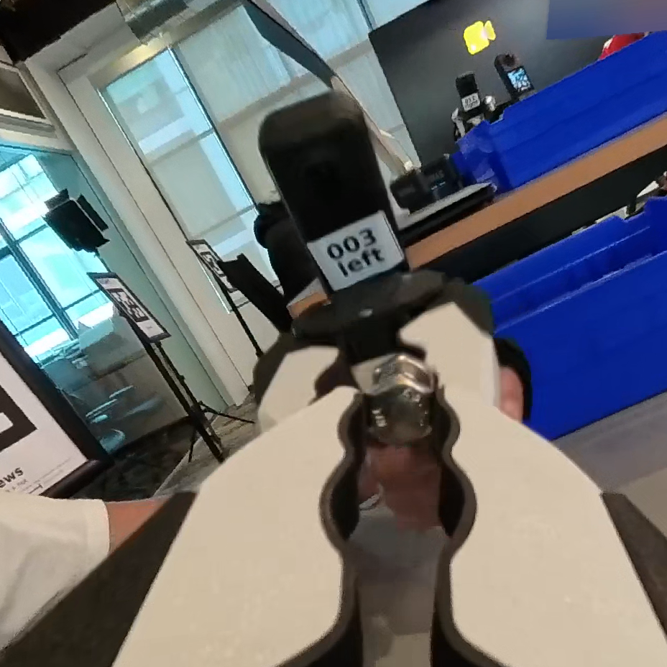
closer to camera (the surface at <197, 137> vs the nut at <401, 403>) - the nut at <401, 403>
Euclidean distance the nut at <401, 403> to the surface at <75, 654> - 0.085 meters
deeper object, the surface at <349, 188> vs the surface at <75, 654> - the surface at <349, 188>
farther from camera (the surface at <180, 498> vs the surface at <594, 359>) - the surface at <594, 359>
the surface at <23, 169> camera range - 5.144 meters
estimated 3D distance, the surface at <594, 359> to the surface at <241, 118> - 5.280 meters
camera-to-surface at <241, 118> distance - 5.320 meters
